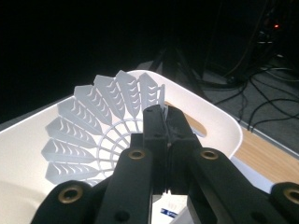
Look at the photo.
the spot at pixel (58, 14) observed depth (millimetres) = 957
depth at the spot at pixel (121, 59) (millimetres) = 1350
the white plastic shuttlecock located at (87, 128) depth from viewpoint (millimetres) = 160
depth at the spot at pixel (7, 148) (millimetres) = 221
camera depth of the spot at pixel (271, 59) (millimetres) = 1888
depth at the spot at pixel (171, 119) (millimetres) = 98
